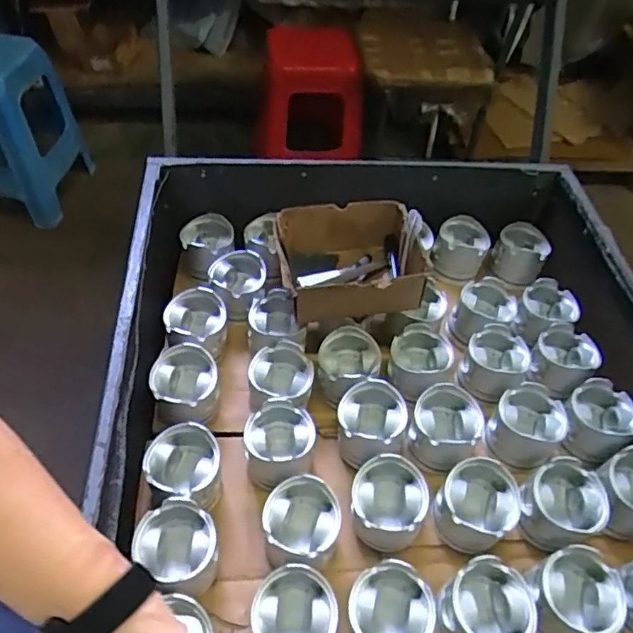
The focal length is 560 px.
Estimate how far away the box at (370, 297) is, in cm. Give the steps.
Edge pixels: (279, 265), (431, 265)
Physical span ≈ 23.7 cm
Apparent span = 431 - 279 = 152 px
Distance from the camera = focal length · physical span / apparent span = 560 · 23.7 / 152 = 87.3 cm
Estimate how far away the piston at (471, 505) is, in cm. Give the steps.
Edge pixels: (477, 456), (476, 554)
Physical span ≈ 12.5 cm
Apparent span = √((477 - 476)² + (554 - 456)²) = 98 px
Distance from the camera = focal length · physical span / apparent span = 560 · 12.5 / 98 = 71.4 cm
